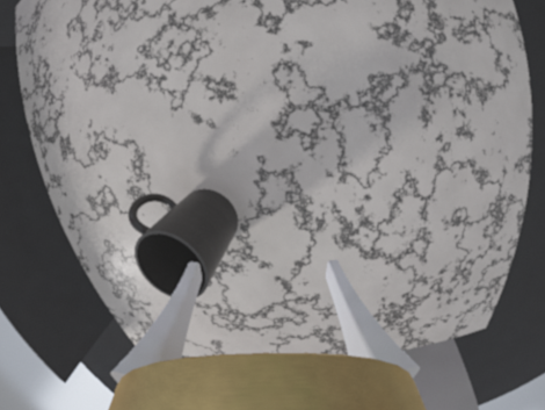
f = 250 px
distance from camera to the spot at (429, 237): 0.285 metres
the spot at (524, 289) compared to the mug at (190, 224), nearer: the mug at (190, 224)
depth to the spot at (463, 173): 0.246 metres
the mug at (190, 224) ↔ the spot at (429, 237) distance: 0.290 metres
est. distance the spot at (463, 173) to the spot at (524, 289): 2.362 metres
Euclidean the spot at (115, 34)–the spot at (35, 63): 0.214 metres
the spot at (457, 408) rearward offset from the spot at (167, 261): 0.051 metres
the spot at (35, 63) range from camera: 0.249 metres
